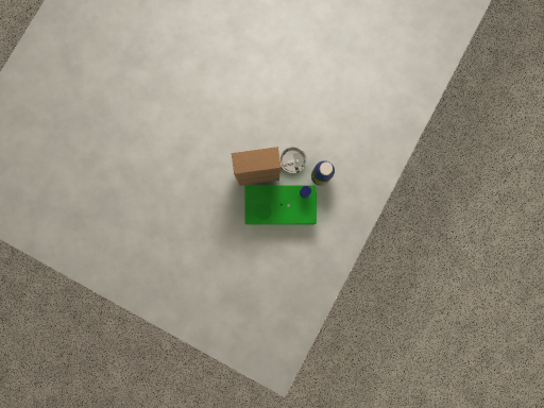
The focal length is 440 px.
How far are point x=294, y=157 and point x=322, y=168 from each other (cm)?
14.4

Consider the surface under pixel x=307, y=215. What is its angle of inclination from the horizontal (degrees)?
0

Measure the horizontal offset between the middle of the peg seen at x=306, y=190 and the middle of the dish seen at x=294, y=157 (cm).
9.6

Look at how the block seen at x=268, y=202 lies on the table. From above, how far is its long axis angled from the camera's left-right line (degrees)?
0

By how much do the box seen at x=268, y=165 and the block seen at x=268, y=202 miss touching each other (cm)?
0.8

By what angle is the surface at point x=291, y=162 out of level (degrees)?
0

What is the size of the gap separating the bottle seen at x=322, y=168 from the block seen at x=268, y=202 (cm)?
1.1

